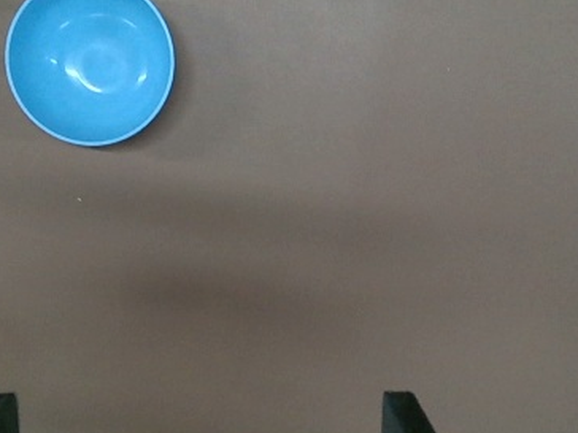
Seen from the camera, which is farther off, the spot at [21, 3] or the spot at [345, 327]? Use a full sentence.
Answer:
Between the spot at [21, 3] and the spot at [345, 327], the greater distance from the camera belongs to the spot at [345, 327].
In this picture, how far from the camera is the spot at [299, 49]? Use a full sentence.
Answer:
In camera coordinates, the spot at [299, 49] has a depth of 52.1 cm.
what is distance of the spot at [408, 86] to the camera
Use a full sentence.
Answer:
Relative to the camera, the spot at [408, 86] sits at a depth of 53.3 cm.
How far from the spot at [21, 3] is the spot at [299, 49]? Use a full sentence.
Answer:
The straight-line distance between the spot at [299, 49] and the spot at [21, 3] is 24.3 cm.
